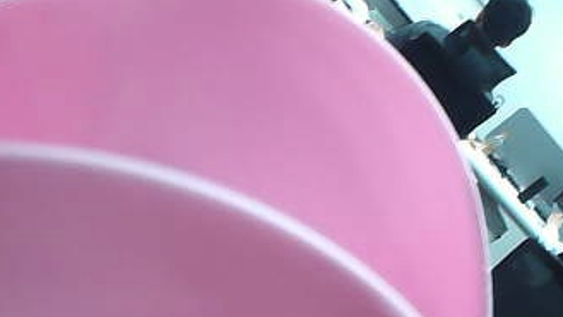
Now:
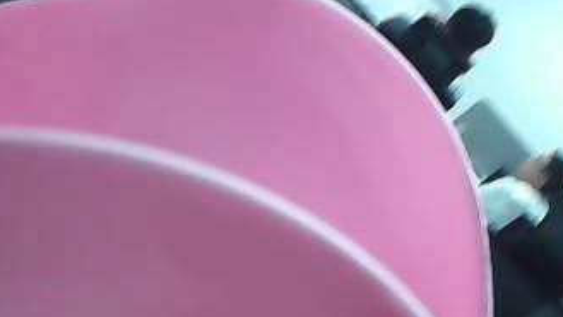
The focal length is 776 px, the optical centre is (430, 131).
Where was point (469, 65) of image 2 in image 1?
[511, 72]
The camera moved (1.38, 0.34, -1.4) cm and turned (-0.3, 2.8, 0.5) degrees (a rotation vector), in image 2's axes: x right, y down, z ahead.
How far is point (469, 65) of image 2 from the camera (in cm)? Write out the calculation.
Match in image 1: (511, 72)
Lens distortion: small
With the camera's turn undone = (511, 72) rotated by (0.3, -2.8, -0.5) degrees = (472, 68)
Shift in x = 472 − 469 = 3 px, too small to triangulate
Depth by eye ≈ 303.4 cm
